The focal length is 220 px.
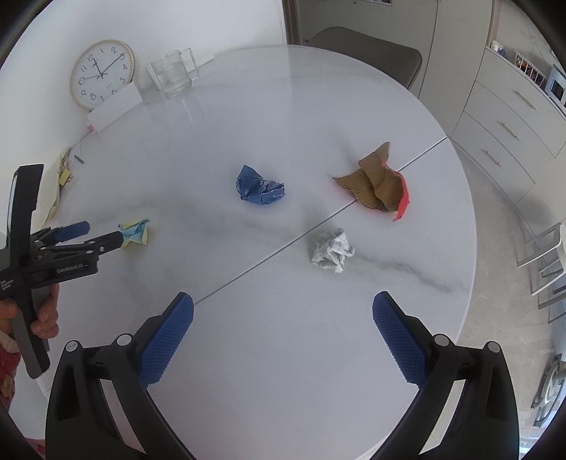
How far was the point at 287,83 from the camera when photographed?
0.397 m

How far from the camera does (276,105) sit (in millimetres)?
355

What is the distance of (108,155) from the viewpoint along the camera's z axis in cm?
37.8

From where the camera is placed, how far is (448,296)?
181mm

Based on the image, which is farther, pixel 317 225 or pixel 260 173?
pixel 260 173

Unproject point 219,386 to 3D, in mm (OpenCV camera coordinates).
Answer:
(-61, 149, 168)

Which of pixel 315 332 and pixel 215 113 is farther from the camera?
pixel 215 113

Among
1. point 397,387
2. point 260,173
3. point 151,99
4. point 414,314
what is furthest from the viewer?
point 151,99

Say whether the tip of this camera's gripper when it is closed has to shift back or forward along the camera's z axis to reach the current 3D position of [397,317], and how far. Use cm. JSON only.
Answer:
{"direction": "back", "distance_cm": 5.0}

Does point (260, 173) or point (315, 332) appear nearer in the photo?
point (315, 332)

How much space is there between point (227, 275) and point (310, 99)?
1.125ft

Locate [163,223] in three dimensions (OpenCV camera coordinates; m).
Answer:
(-0.157, -0.014, 0.261)

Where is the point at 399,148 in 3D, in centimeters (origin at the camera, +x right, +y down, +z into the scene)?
(17.7, -12.9, 28.0)

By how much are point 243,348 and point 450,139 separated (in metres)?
1.972

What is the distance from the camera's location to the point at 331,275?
209 mm

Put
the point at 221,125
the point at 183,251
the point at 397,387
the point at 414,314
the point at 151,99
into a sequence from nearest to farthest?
the point at 397,387
the point at 414,314
the point at 183,251
the point at 221,125
the point at 151,99

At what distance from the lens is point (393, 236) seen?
0.219 metres

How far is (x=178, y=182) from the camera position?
0.291m

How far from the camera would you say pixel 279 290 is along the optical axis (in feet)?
0.683

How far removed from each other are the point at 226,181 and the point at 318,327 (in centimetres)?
21.1

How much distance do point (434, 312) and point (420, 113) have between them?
374 mm

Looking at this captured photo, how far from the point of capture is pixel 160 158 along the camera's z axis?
32.6 centimetres

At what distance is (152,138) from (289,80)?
32.6cm

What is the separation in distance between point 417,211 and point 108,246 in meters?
0.349

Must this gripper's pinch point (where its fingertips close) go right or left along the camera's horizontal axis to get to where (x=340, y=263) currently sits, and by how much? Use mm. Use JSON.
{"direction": "right", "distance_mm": 53}

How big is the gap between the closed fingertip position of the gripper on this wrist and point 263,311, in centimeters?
8.3

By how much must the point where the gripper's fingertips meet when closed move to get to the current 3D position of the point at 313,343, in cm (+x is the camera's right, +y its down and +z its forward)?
(2.8, 6.4, 5.3)
